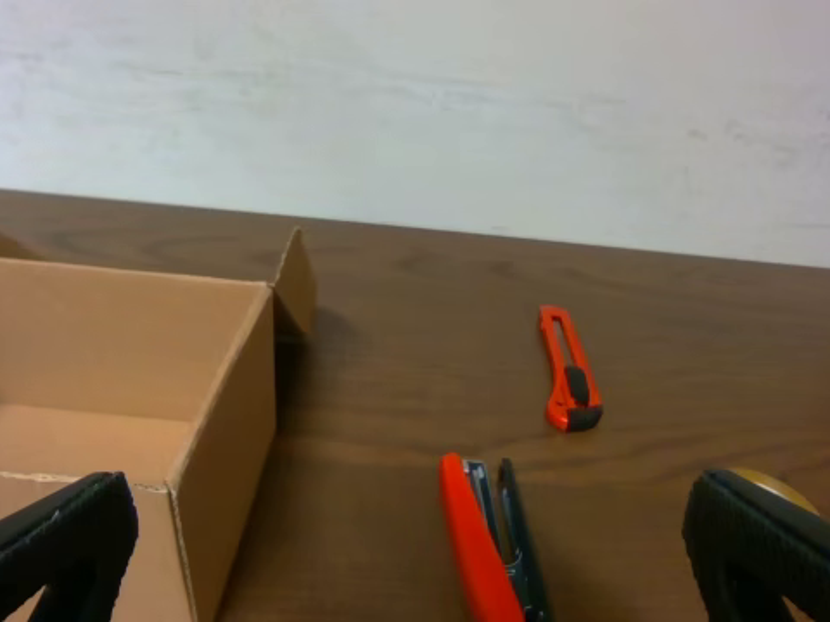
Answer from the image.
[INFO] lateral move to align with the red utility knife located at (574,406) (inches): right by 4.4
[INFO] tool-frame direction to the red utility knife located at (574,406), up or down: down
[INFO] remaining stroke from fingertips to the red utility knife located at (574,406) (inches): 9.2
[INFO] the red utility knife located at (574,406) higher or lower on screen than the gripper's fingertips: higher
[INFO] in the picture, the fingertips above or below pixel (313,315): below
